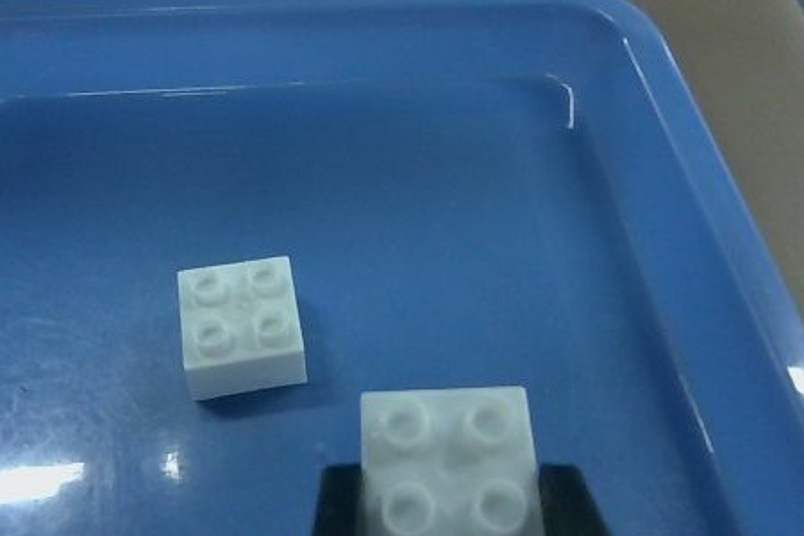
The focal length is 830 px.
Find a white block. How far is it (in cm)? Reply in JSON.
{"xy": [451, 502], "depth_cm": 15.1}
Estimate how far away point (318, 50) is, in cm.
30.7
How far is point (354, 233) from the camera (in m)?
0.274
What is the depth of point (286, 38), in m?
0.302
